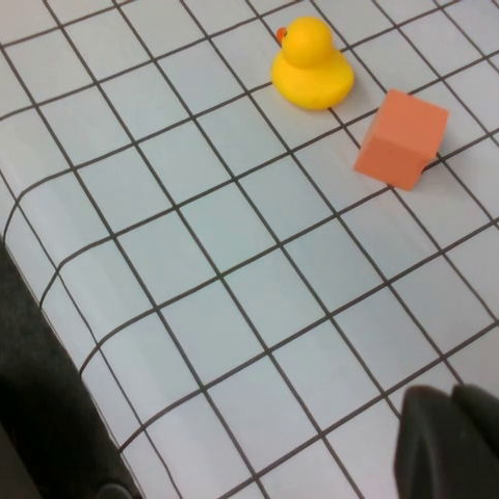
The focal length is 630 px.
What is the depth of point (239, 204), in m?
0.369
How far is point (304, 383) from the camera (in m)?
0.332
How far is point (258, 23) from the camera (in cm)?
42.1
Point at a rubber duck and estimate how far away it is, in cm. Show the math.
Pixel: (312, 64)
Endpoints: (285, 28), (329, 106)
Size in pixels = sqrt((329 - 285)**2 + (106 - 28)**2) = 90 px
Real size ~ 5.5 cm
Depth = focal length * real size / size in pixels = 630 * 5.5 / 90 = 38.5 cm
